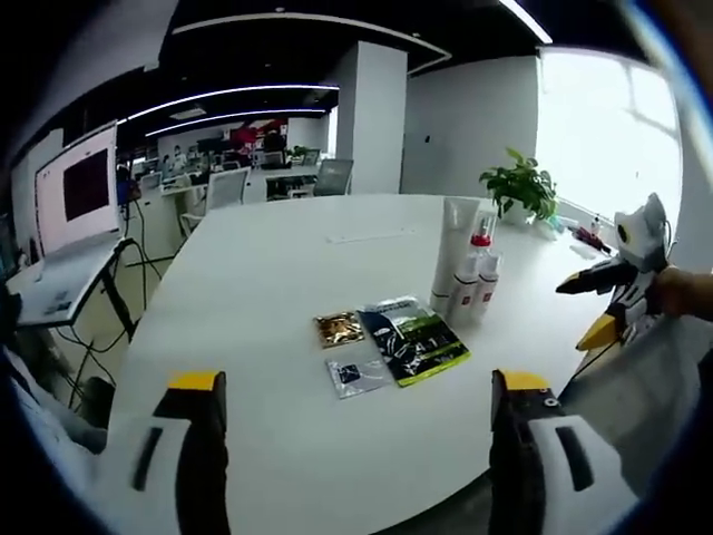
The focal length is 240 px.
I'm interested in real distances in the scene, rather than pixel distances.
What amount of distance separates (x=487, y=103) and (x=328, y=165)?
7.093 ft

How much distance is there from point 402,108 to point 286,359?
3297mm

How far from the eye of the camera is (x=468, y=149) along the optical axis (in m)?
2.564

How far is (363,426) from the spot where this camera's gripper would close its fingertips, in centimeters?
13.7

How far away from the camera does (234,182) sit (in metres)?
1.562

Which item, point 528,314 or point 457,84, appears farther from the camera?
point 457,84

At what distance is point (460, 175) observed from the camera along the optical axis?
9.162 ft

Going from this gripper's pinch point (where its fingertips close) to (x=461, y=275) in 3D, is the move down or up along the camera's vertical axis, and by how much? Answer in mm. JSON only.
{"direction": "up", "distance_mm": 38}

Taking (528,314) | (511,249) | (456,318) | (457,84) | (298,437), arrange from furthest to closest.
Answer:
(457,84), (511,249), (528,314), (456,318), (298,437)

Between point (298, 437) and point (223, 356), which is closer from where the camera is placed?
point (298, 437)

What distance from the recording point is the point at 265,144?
377.6cm

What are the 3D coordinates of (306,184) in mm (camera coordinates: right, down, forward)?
(-617, -944, 2522)

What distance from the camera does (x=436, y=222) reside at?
0.839m

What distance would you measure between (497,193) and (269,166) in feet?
9.904

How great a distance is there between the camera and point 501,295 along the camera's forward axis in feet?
1.367

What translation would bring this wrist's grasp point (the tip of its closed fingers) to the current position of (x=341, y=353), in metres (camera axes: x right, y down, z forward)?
(-0.023, 0.062, 0.166)

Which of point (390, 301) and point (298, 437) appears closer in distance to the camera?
point (298, 437)

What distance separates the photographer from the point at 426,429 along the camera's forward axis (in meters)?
0.196

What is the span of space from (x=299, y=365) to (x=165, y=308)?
30.5 centimetres

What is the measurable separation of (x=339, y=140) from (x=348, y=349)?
3250 millimetres

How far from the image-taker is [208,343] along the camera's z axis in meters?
0.279

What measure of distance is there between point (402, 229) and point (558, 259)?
59.3 centimetres

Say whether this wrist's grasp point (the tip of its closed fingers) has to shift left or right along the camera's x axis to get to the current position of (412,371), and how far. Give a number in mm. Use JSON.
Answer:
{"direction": "right", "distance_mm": 66}

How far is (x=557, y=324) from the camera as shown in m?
0.328

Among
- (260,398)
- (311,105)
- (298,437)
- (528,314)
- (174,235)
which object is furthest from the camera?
(311,105)

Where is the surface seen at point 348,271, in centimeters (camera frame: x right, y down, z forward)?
(-2.6, 0.9, 48.2)

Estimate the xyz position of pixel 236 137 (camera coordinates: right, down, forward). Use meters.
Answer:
(-2.333, -2.432, 3.475)
